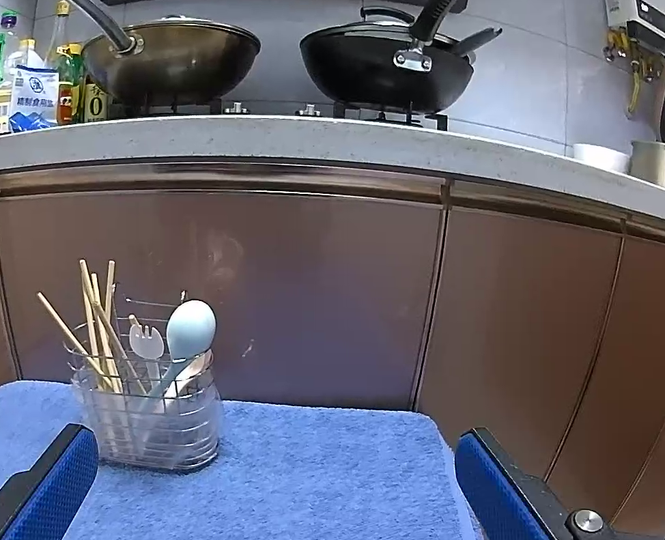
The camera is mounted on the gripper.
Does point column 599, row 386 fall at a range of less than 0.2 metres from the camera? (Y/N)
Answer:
N
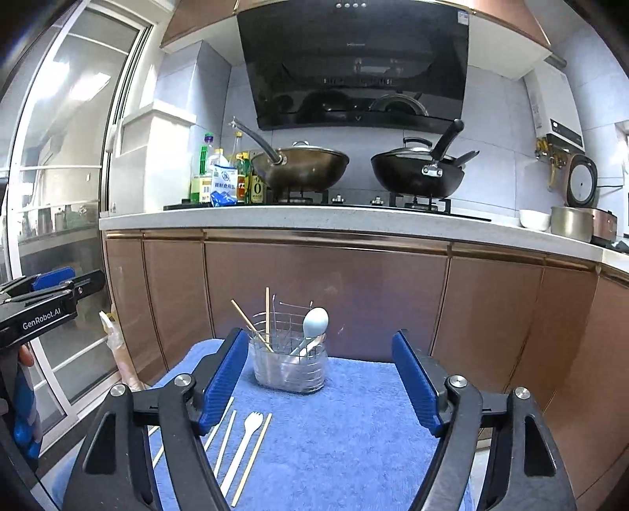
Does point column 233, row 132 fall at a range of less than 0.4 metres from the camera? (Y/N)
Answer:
N
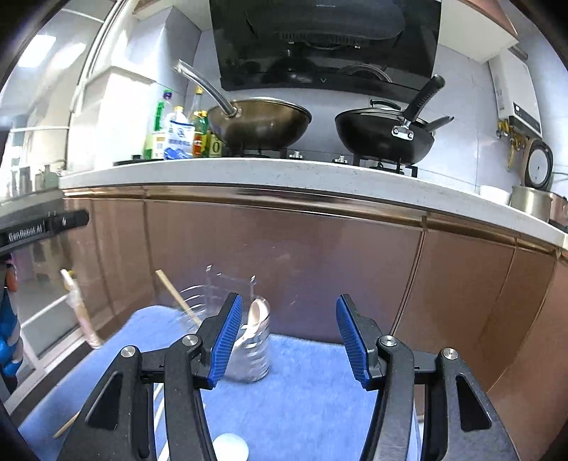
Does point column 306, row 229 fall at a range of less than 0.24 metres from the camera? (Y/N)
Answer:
N
